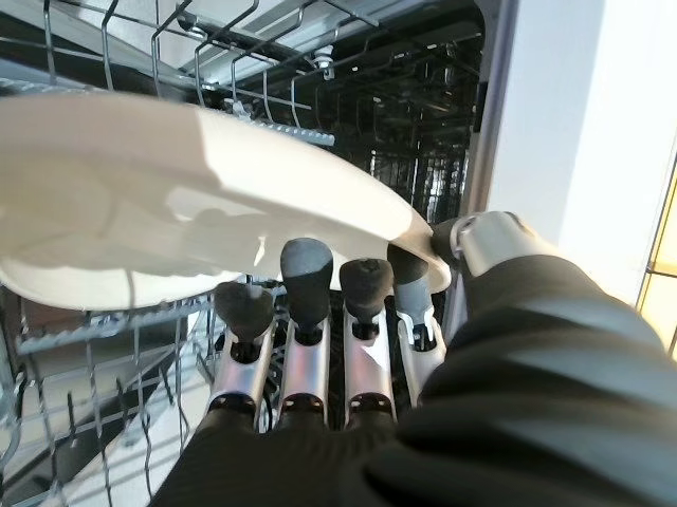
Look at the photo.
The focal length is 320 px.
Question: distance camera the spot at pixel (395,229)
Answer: around 4.1 inches

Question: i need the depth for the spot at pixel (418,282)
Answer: around 4.4 inches

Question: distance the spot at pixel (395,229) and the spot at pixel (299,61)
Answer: around 13.3 inches

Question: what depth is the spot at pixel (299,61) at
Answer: around 14.3 inches

